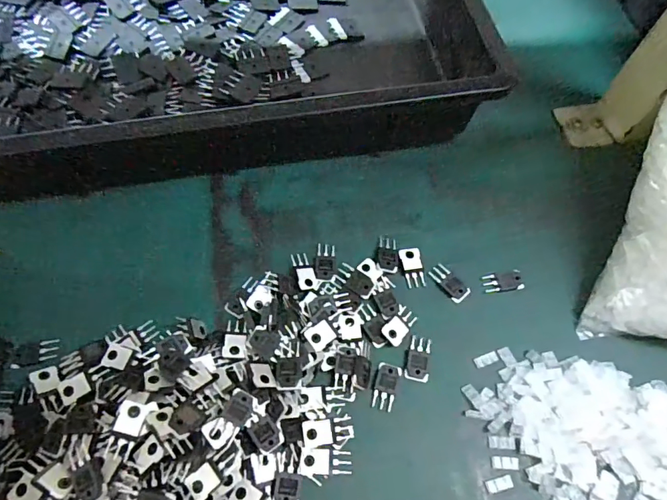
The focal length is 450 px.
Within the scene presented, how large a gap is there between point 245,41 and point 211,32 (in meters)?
0.035

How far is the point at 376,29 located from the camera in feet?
1.503

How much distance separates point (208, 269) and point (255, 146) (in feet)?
0.387

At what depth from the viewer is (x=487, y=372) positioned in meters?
0.313

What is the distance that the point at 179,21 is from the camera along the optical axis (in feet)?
1.469

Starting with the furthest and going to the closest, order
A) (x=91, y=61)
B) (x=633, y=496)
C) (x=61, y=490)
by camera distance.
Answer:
1. (x=91, y=61)
2. (x=633, y=496)
3. (x=61, y=490)

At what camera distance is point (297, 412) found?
11.08 inches

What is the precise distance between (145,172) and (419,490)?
320mm

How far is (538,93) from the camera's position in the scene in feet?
1.422

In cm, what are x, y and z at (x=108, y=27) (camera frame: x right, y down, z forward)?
(-22.3, -22.0, 43.9)

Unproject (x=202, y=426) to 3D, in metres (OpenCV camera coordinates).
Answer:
(-0.076, 0.102, 0.260)

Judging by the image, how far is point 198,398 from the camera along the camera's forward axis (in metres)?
0.271

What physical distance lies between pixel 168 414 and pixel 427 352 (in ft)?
0.566

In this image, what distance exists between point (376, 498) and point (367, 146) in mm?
271

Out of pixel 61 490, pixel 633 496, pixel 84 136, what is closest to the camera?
pixel 61 490

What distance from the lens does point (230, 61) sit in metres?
0.421

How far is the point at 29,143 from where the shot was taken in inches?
14.76

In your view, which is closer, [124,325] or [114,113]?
[124,325]

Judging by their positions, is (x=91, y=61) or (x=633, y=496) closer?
(x=633, y=496)

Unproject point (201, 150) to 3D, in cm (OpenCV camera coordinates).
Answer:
(-11.3, -8.6, 38.4)

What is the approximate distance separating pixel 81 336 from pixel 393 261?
0.230 metres

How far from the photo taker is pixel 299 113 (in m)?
0.404

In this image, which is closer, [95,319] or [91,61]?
[95,319]
